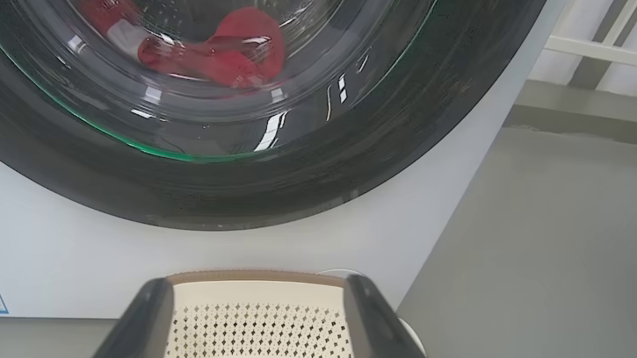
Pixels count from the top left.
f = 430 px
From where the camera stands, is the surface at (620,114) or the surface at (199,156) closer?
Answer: surface at (199,156)
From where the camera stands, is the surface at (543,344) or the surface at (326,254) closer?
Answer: surface at (326,254)
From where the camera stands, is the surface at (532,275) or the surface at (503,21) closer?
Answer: surface at (503,21)
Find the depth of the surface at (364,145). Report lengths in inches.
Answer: 15.8
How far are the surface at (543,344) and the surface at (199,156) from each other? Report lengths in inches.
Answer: 26.5
